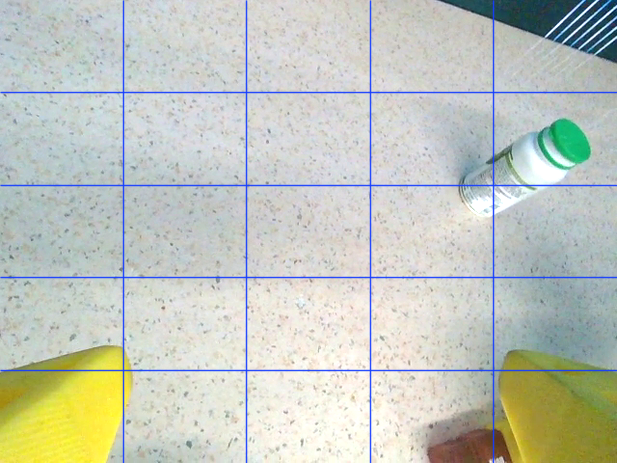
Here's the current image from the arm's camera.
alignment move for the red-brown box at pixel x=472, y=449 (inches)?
right: 4.5 in, then down: 7.3 in
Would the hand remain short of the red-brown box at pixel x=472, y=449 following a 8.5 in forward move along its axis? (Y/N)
N
